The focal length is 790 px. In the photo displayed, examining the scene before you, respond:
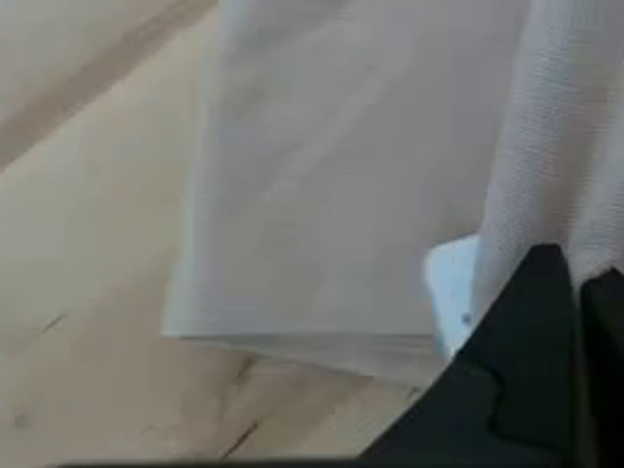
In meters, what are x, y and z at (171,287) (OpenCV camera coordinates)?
(-0.033, 0.013, 0.209)

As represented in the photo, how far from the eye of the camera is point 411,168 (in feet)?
0.63

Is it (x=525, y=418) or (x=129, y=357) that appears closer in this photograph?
(x=525, y=418)

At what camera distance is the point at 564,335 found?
77 mm

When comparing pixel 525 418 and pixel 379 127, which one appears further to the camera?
pixel 379 127

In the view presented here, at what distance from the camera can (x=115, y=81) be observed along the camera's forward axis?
21.8 cm

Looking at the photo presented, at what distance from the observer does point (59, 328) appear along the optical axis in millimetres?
218

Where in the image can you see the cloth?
(540, 32)

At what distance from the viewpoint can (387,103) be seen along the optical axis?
0.19 meters

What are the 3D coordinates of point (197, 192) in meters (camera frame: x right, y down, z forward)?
(-0.027, -0.011, 0.208)

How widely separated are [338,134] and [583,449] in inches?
4.88

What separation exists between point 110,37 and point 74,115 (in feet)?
0.07

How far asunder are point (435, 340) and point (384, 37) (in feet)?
0.25

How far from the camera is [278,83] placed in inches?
8.01

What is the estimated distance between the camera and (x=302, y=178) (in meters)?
0.20

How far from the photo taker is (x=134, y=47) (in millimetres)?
217

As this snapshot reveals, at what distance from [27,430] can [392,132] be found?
11.6cm

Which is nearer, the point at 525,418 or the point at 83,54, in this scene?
the point at 525,418
